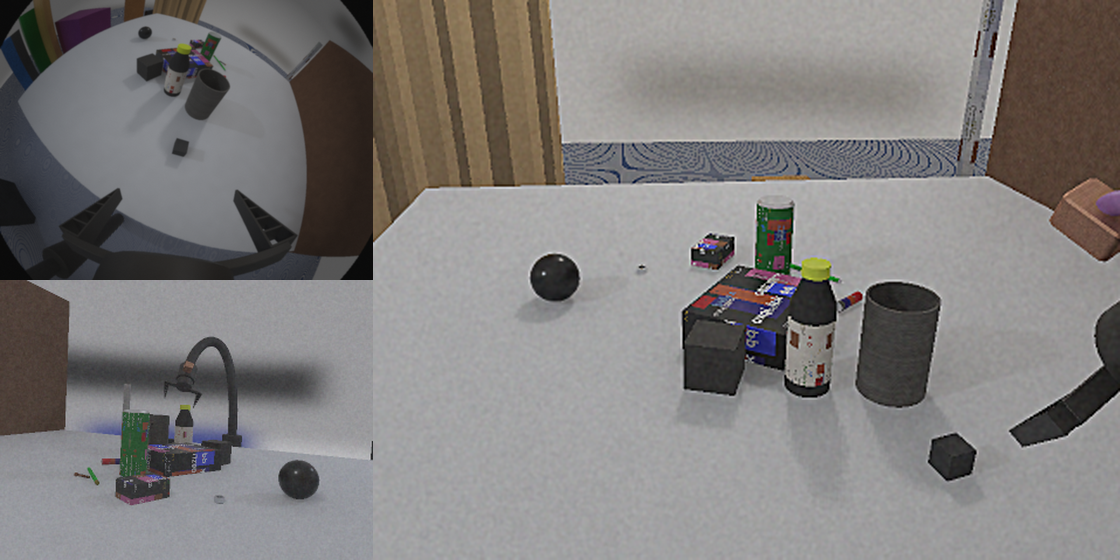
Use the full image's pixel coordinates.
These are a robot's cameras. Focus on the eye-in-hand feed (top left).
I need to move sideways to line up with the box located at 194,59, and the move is 37mm right.
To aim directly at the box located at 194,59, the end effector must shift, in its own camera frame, up.
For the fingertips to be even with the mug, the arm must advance 175mm.
